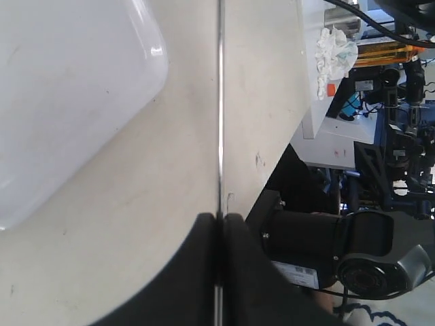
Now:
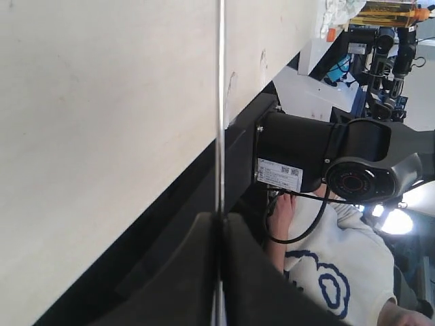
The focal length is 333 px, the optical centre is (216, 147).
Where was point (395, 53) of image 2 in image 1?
[405, 83]
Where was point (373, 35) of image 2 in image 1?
[377, 71]
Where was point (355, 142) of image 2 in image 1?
[360, 238]
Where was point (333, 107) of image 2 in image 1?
[354, 142]
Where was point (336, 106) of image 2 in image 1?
[358, 140]
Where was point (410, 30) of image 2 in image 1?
[414, 59]
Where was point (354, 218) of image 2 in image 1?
hidden
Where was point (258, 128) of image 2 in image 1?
[264, 235]
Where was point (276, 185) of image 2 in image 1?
[295, 283]
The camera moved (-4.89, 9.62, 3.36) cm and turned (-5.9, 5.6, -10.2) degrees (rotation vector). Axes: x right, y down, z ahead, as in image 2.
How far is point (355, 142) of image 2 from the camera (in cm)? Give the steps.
Match in image 1: (360, 238)
Lens distortion: small
Corrected for the turn = (360, 238) rotated by (5.9, -5.6, 10.2) degrees = (306, 219)
Shift in y = 219 − 142 = 77 px
Pixels from centre = 219 − 147 = 72 px
Depth = (focal length × move down − pixels from centre × move ahead) / shift = (333 × 9.62 − 72 × 3.36) / 77 = (3203.46 − 241.92) / 77 = 2961.54 / 77 = 38.5 cm
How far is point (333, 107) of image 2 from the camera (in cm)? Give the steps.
Match in image 1: (354, 142)
Lens distortion: small
Corrected for the turn = (354, 142) rotated by (5.9, -5.6, 10.2) degrees = (319, 129)
Shift in y = 129 − 107 = 22 px
Pixels from centre = 129 − 147 = -18 px
Depth = (focal length × move down − pixels from centre × move ahead) / shift = (333 × 9.62 − (-18) × 3.36) / 22 = (3203.46 − (-60.48)) / 22 = 3263.94 / 22 = 148.4 cm
